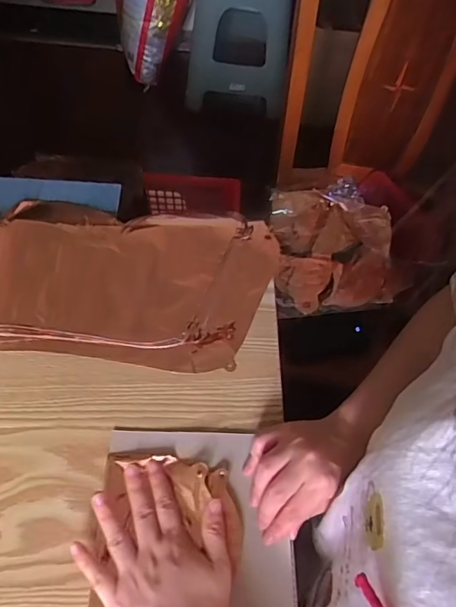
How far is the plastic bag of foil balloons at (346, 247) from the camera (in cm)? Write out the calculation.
Opposite edges: (340, 178), (358, 309)
Real size: about 26.9 cm
Size in pixels = sqrt((358 - 340)^2 + (309 - 178)^2) = 132 px
Focal length: about 480 px
Depth = focal length * real size / size in pixels = 480 * 26.9 / 132 = 97.8 cm
